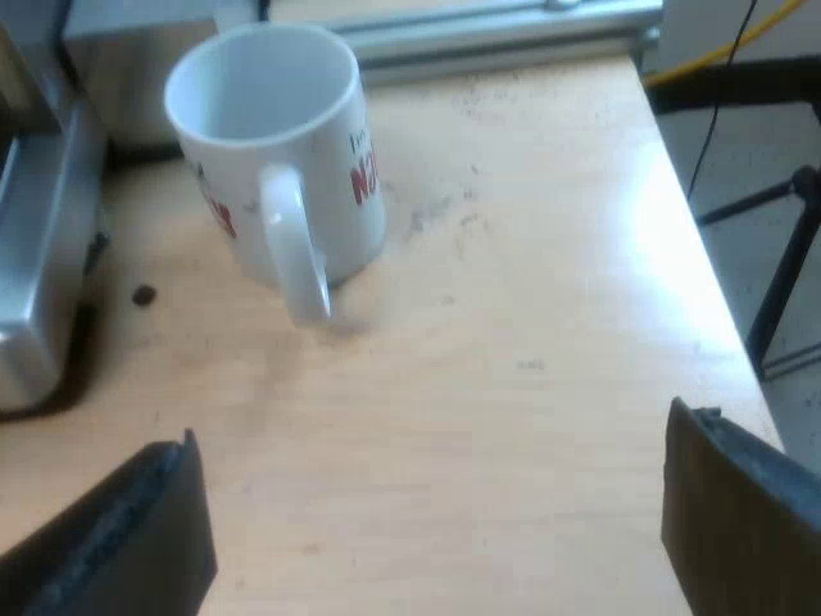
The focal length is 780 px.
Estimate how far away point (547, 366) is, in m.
0.340
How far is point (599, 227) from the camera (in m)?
0.385
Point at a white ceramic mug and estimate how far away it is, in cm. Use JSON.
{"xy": [277, 154], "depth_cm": 30.7}
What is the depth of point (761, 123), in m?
1.481
